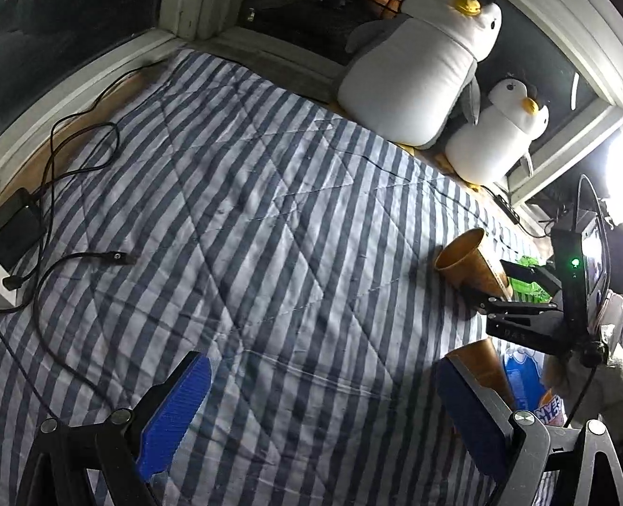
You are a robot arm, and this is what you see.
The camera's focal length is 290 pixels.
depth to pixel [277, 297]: 244 mm
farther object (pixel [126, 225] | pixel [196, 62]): Pixel [196, 62]
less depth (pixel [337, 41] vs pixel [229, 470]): Pixel [229, 470]
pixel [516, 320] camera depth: 206 mm
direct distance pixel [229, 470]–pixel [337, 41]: 618 mm
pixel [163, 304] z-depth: 208 mm
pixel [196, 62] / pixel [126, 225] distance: 269 mm
